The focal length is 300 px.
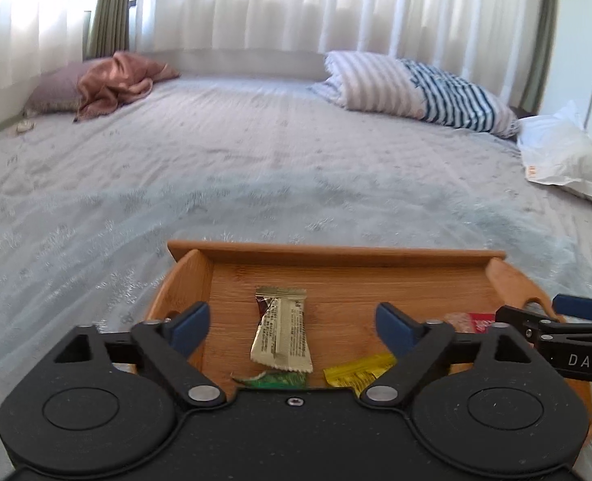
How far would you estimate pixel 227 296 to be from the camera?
0.24m

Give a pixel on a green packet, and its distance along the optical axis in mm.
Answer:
(275,380), 168 mm

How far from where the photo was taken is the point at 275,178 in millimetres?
374

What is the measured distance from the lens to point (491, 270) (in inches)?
11.61

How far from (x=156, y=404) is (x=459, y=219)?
42.4 centimetres

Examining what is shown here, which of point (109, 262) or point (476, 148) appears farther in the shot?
point (476, 148)

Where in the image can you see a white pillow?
(561,159)

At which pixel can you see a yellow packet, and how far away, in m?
[358, 372], 0.183 m

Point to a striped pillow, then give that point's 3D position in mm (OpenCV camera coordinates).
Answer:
(419, 90), at (448, -541, 938)

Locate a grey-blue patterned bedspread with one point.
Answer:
(256,171)

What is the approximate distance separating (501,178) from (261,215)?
64.4cm

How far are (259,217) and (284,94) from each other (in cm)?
81.7

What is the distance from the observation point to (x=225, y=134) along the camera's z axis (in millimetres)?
571

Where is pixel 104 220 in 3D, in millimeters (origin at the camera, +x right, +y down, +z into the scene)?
(-208, -20, 281)

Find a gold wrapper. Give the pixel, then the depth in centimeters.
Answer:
(283, 330), 20.3 centimeters

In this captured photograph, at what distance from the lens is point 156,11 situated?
3.390 feet

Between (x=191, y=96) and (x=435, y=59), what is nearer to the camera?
(x=191, y=96)

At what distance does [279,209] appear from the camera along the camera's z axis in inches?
13.55

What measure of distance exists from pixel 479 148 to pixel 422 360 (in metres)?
0.97

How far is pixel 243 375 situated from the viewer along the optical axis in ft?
0.61

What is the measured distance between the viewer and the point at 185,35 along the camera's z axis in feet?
3.75

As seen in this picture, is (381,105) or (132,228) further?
(381,105)

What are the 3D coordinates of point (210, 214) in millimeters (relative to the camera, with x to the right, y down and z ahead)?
(-91, -27, 314)
